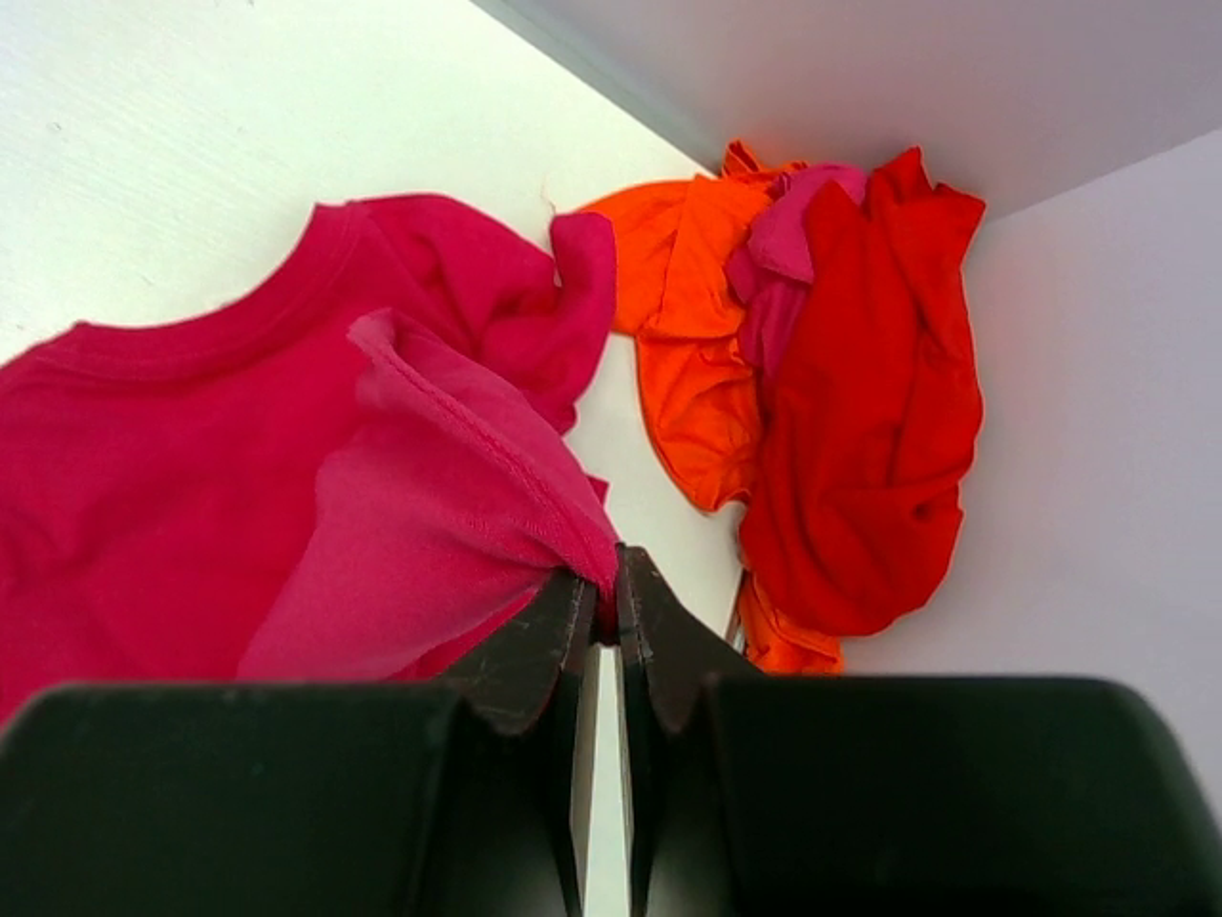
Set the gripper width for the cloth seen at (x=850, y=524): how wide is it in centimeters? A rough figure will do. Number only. 13
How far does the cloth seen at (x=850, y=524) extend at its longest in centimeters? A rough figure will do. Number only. 33
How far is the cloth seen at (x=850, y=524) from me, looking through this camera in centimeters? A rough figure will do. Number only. 48
